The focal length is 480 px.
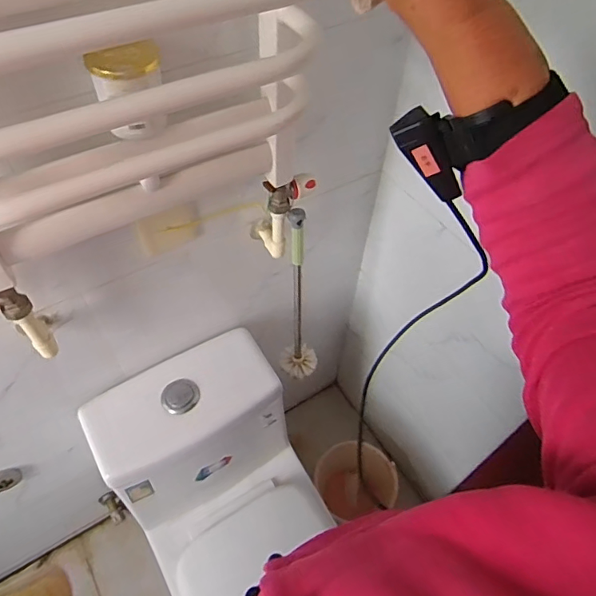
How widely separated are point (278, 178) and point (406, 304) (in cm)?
52.7

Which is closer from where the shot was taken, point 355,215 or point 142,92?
point 142,92

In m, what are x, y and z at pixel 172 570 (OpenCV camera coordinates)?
(-0.270, 0.585, 1.034)

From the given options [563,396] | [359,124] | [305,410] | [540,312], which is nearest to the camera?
[563,396]

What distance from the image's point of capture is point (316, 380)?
165.7 cm

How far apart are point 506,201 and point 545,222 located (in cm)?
2.9

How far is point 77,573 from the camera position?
1.38 m

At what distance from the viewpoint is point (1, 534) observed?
1.13 m

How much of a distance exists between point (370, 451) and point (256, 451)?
0.41m

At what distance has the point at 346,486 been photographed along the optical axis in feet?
4.75

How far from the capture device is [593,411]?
0.871 feet

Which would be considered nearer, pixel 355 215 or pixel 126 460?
pixel 126 460

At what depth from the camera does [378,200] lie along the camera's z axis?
1.02 m

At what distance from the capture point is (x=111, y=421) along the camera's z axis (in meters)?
0.90

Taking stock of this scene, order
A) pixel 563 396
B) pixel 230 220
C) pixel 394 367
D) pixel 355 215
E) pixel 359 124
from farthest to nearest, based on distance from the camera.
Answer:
pixel 394 367 → pixel 355 215 → pixel 359 124 → pixel 230 220 → pixel 563 396

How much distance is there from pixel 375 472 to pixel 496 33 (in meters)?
1.28

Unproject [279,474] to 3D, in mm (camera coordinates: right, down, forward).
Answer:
(-43, 410, 1117)

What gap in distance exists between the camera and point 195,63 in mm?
601

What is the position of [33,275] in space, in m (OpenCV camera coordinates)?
(-0.361, -0.031, 0.659)

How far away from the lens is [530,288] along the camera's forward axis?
346 mm

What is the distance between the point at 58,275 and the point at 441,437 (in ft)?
3.23

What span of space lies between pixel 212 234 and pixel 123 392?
0.35 metres
